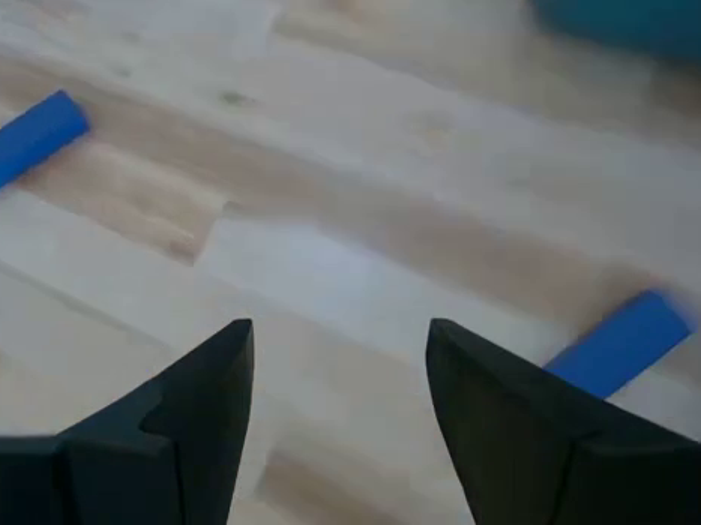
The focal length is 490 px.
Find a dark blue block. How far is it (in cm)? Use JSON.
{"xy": [51, 125], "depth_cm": 28.8}
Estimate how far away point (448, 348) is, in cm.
9.0
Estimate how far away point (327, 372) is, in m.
0.242
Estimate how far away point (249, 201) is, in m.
0.273
